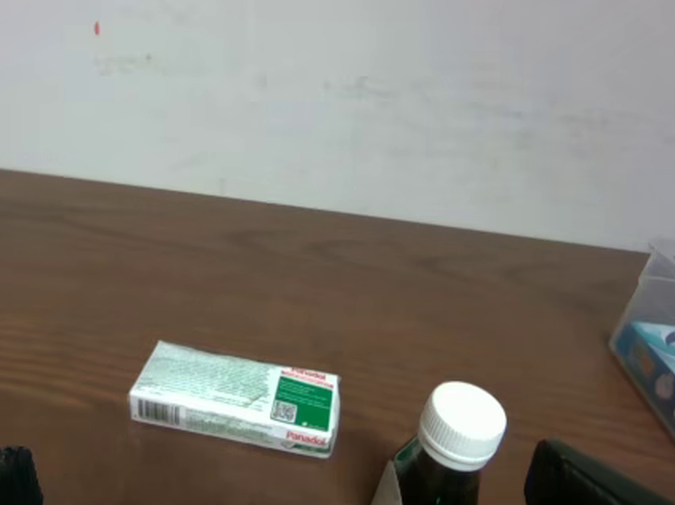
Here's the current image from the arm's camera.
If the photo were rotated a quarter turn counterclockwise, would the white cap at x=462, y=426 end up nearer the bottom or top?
top
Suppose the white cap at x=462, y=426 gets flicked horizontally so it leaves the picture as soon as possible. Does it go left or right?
right
